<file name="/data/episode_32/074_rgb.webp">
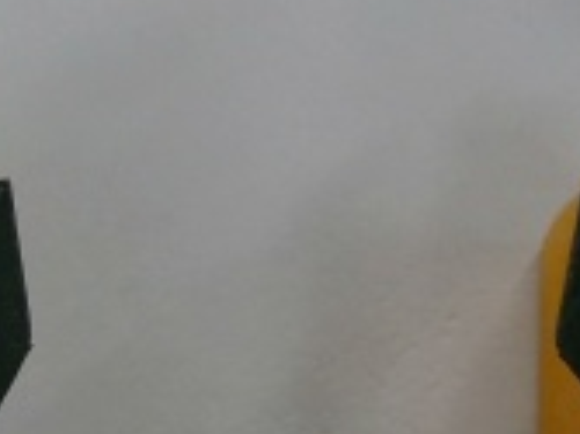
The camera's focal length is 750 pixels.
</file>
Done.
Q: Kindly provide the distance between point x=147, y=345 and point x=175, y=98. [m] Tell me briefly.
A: The straight-line distance between point x=147, y=345 and point x=175, y=98 is 0.070m.
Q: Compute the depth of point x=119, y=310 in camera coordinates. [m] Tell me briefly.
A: The camera's distance to point x=119, y=310 comes out to 0.180m.
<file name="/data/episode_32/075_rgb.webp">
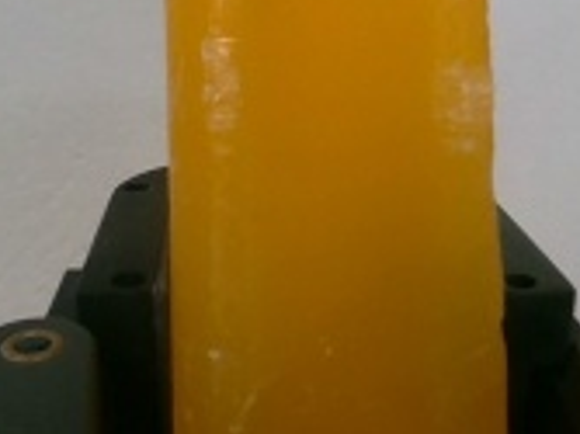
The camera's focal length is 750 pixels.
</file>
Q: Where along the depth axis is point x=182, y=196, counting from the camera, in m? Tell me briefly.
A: The distance from the camera to point x=182, y=196 is 0.078m.
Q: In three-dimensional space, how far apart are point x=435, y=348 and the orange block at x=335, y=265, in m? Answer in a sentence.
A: The distance separating point x=435, y=348 and the orange block at x=335, y=265 is roughly 0.013m.
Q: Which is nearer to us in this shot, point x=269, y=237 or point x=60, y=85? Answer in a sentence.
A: Checking point x=269, y=237 against point x=60, y=85, the one with less depth is point x=269, y=237.
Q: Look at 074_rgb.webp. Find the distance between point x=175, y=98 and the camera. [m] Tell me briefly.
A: Point x=175, y=98 sits 0.206m from the camera.
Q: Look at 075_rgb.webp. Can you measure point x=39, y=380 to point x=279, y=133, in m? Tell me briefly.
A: The straight-line distance between point x=39, y=380 and point x=279, y=133 is 0.033m.
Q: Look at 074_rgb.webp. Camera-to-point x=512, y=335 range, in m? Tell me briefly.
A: Looking through the camera, point x=512, y=335 is about 0.179m away.
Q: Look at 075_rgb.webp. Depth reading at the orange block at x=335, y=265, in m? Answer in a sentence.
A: The orange block at x=335, y=265 appears at a camera distance of 0.075m.
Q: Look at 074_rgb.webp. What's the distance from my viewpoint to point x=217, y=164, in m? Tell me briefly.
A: From the lens, point x=217, y=164 is about 0.198m away.
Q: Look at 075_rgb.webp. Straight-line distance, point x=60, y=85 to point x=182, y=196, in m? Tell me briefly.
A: The straight-line distance between point x=60, y=85 and point x=182, y=196 is 0.096m.
